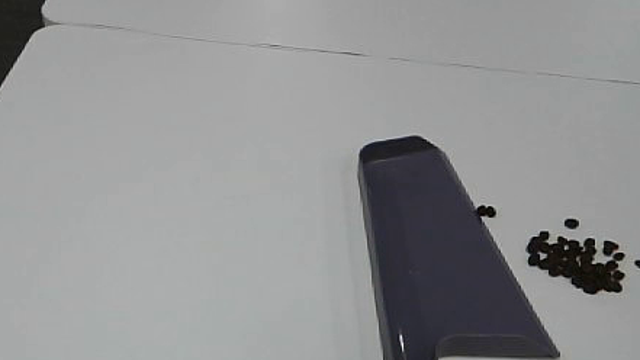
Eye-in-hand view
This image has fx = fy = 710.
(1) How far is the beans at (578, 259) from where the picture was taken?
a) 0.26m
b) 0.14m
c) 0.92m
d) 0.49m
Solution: d
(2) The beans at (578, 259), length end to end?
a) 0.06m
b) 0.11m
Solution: a
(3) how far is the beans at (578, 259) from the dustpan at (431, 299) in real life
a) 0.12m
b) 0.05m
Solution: a
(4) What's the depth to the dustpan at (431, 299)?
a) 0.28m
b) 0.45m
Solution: b
